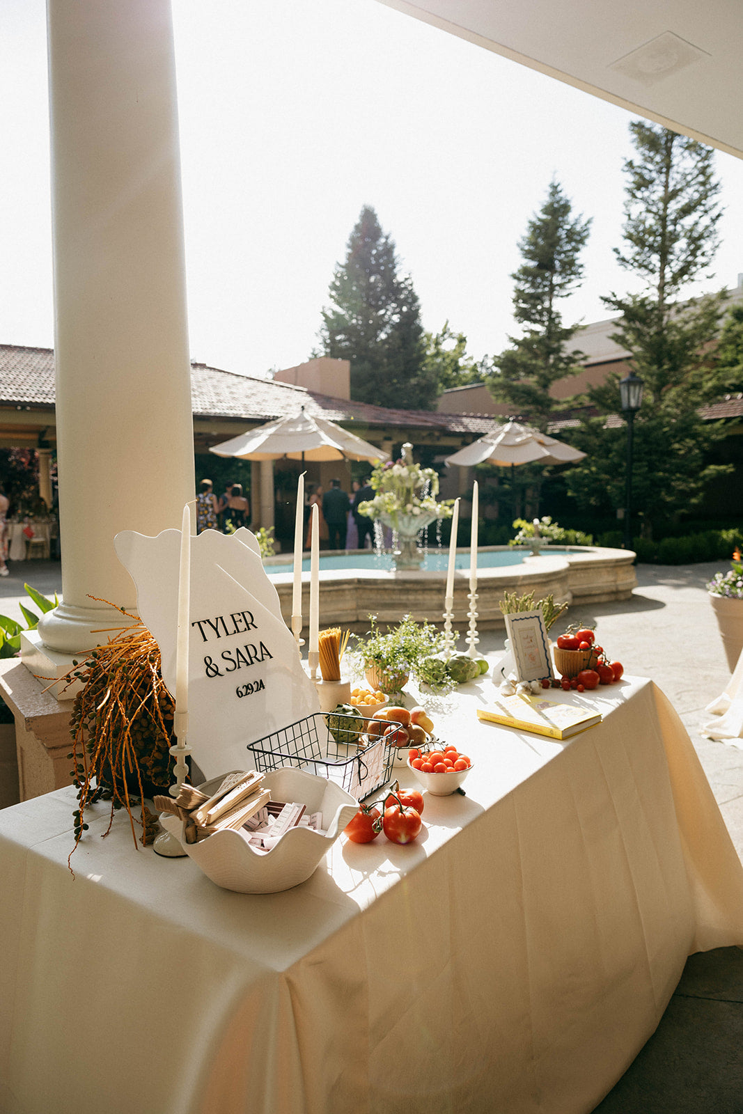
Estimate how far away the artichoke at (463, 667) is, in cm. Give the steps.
Edges: (450, 675), (476, 662)
Actual span ≈ 11.8 cm
Span in the image = √((476 - 450)² + (675 - 662)²) = 29 px
Focal length ≈ 680 px
Distance = focal length · actual span / span in the image = 680 · 11.8 / 29 = 276.7 cm
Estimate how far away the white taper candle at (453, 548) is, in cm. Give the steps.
Edges: (456, 498), (448, 610)
Actual span ≈ 43.5 cm
Span in the image = √((456 - 448)² + (610 - 498)²) = 112 px
Distance = focal length · actual span / span in the image = 680 · 43.5 / 112 = 264.1 cm
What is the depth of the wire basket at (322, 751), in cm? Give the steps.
Edges: (253, 742), (387, 784)
Actual span ≈ 34.8 cm
Span in the image = √((387 - 253)² + (784 - 742)²) = 140 px
Distance = focal length · actual span / span in the image = 680 · 34.8 / 140 = 169.0 cm
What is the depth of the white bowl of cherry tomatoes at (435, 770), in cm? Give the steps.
Edges: (407, 763), (472, 763)
Actual span ≈ 16.0 cm
Span in the image = 472 - 407 = 65 px
Distance = focal length · actual span / span in the image = 680 · 16.0 / 65 = 167.4 cm
